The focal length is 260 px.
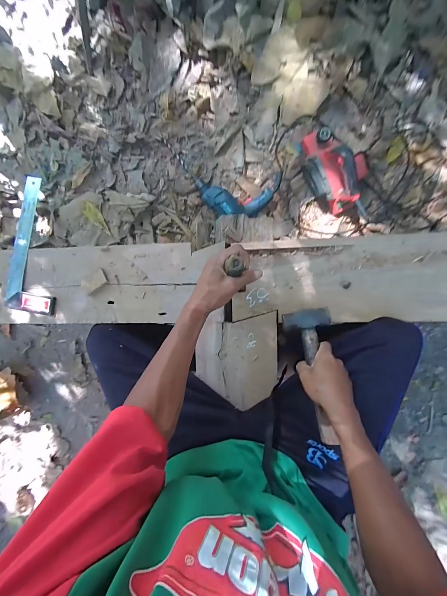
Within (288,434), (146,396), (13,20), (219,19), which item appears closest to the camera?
(146,396)

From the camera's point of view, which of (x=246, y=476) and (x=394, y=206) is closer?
(x=246, y=476)

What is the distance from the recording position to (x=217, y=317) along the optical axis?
54.2cm

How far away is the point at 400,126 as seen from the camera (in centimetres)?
80.3

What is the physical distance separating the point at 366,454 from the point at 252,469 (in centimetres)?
17.1

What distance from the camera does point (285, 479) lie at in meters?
0.401

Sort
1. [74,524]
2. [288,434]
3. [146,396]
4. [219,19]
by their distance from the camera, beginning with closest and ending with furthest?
[74,524] < [146,396] < [288,434] < [219,19]

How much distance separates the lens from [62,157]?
36.65 inches

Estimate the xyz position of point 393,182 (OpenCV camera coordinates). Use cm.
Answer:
(54.1, -37.0, 82.2)

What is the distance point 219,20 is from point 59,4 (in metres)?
0.574

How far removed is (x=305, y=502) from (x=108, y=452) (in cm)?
29.7

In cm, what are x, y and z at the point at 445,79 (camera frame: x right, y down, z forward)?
(67.1, -66.3, 78.0)

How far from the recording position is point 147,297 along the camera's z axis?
0.555m

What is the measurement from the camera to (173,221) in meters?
0.915

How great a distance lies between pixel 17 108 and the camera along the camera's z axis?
35.64 inches

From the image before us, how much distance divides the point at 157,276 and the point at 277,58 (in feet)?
2.693

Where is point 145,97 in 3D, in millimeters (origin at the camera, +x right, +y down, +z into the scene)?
(-264, -681, 875)

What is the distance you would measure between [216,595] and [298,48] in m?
1.195

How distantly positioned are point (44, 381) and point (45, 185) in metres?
0.747

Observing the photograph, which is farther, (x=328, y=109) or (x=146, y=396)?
(x=328, y=109)

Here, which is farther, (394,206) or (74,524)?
(394,206)

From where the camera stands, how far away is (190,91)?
2.785ft

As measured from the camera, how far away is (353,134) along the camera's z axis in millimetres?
818
